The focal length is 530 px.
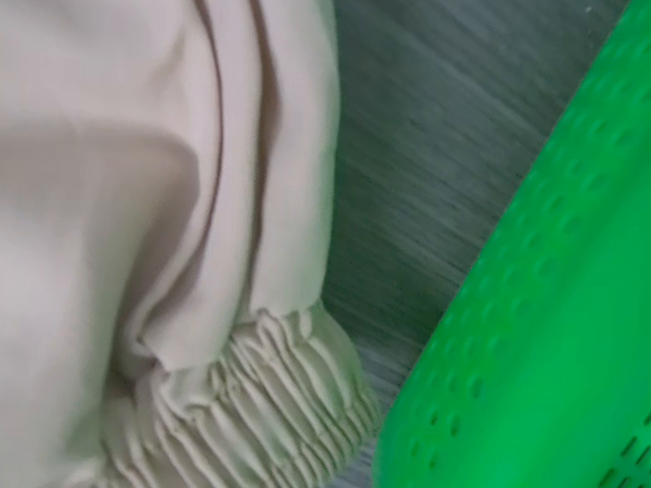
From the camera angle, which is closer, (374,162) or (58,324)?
(58,324)

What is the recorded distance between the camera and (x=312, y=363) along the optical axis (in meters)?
0.12

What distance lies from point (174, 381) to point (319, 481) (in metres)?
0.04

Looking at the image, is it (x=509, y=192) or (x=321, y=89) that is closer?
(x=321, y=89)

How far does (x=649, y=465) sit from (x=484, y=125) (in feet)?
0.38

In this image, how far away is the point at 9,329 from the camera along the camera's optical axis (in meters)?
0.10

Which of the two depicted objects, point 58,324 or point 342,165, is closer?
point 58,324

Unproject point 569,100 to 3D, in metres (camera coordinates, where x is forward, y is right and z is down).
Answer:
(0.139, 0.063, -0.034)

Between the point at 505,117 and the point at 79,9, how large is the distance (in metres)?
0.10

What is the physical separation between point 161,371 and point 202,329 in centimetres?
1.3

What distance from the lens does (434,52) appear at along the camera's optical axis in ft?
0.44

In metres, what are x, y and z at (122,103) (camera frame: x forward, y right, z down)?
(0.111, -0.040, -0.025)

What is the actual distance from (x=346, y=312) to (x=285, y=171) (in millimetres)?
42

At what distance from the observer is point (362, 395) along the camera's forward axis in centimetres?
12.8

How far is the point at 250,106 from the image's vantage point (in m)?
0.11

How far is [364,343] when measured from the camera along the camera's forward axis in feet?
0.47

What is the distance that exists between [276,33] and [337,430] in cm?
8.2

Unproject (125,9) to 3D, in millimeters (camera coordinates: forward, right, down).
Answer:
(108, -37, -40)

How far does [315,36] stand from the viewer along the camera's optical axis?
11.3 cm

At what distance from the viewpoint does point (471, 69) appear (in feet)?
0.45

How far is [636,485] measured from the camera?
0.520 feet
